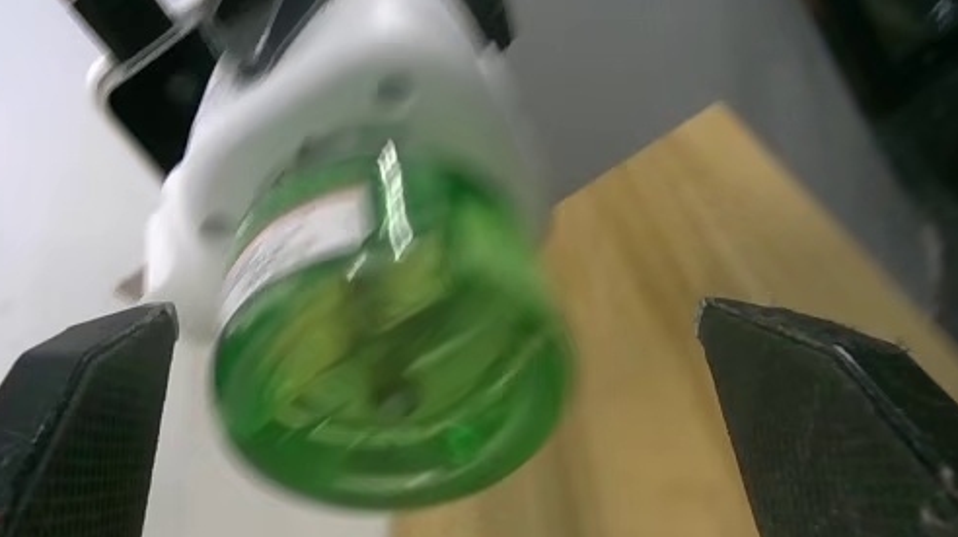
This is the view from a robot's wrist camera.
The glossy green translucent plastic bottle has a width of 4.5 cm.
The glossy green translucent plastic bottle lies at roughly 10.3 cm from the camera.
